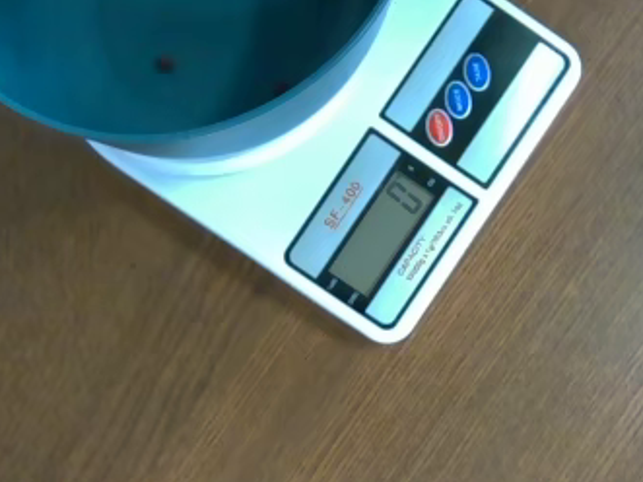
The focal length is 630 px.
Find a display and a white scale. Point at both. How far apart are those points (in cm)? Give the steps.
Display: at (393, 216), depth ≈ 26.9 cm
White scale: at (354, 205), depth ≈ 26.8 cm
Difference across the image ≈ 1.7 cm
Depth difference = 26.9 − 26.8 = 0.1 cm
Distance = √(difference across the image² + depth difference²) = √(1.7² + 0.1²) = 1.7 cm
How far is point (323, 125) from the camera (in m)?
0.27
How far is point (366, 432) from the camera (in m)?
0.28
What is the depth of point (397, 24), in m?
0.27
